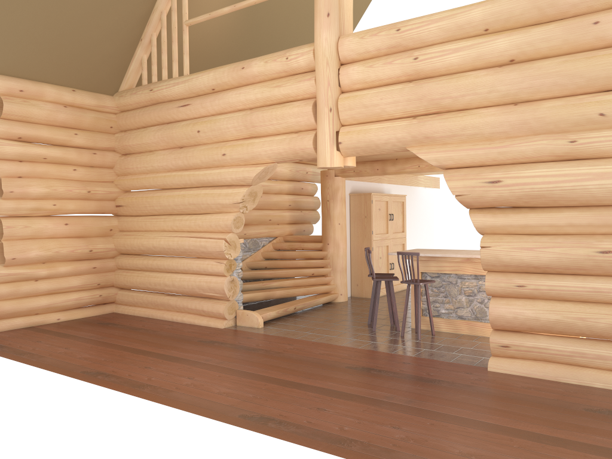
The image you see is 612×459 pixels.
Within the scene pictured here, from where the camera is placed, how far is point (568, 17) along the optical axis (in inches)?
237

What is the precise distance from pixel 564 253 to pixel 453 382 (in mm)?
1891

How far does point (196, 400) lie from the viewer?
5484mm

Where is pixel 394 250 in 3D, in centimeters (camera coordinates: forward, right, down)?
(1301, 216, 52)

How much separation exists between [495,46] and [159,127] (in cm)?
622

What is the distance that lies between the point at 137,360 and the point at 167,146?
4370 mm

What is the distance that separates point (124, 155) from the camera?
35.5 feet

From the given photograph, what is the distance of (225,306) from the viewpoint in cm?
906

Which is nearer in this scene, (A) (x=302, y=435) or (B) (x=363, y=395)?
(A) (x=302, y=435)

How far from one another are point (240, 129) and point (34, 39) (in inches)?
153

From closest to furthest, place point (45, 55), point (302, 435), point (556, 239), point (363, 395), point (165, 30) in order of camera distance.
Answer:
point (302, 435)
point (363, 395)
point (556, 239)
point (45, 55)
point (165, 30)

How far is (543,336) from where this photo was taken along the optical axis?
20.1 feet

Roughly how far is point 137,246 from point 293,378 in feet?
17.5

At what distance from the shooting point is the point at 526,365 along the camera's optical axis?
616cm

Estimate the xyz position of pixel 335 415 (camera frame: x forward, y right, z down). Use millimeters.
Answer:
(4995, 279, 1754)

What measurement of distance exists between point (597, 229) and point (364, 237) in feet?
21.7

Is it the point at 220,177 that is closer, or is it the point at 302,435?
the point at 302,435

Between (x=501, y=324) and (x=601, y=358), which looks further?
(x=501, y=324)

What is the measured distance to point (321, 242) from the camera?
1180cm

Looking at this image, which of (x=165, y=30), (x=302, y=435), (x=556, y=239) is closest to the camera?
(x=302, y=435)

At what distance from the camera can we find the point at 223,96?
8.99 meters

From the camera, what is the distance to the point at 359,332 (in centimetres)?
855

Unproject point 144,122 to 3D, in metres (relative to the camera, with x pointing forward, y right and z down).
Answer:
(10.32, -3.15, -2.08)
